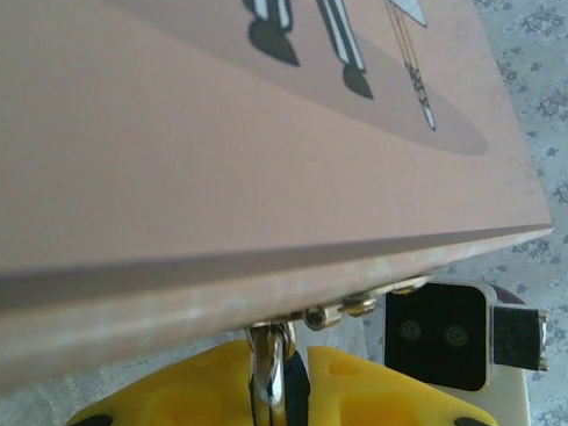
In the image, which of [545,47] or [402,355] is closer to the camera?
[402,355]

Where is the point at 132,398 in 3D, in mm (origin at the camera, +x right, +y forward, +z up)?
(-23, 69, -28)

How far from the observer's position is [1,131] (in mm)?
34

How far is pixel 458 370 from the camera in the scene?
0.167 meters

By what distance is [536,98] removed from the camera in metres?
0.617

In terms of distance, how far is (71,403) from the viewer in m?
0.170

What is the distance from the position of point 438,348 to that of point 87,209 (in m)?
0.159

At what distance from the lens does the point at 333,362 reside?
0.082m

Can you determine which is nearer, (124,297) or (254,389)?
(124,297)

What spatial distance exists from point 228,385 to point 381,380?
0.025 meters

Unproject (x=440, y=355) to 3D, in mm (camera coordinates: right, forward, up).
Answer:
(57, 170, -52)

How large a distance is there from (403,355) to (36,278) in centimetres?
16.5

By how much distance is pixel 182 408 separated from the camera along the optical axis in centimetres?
7.2

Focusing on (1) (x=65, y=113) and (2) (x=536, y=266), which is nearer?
(1) (x=65, y=113)

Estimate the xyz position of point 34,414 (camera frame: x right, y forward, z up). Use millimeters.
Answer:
(-86, 155, -69)

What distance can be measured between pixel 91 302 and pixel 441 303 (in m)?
0.153

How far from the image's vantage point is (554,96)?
2.000 feet

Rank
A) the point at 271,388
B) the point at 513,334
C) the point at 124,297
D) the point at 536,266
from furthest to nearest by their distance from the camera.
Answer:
the point at 536,266, the point at 513,334, the point at 271,388, the point at 124,297

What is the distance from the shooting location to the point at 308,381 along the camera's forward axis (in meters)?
0.075

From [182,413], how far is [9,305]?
0.047m

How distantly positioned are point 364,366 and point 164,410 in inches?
1.33

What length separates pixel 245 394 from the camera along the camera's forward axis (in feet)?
0.231

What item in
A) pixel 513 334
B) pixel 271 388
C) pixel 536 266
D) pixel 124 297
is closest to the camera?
pixel 124 297
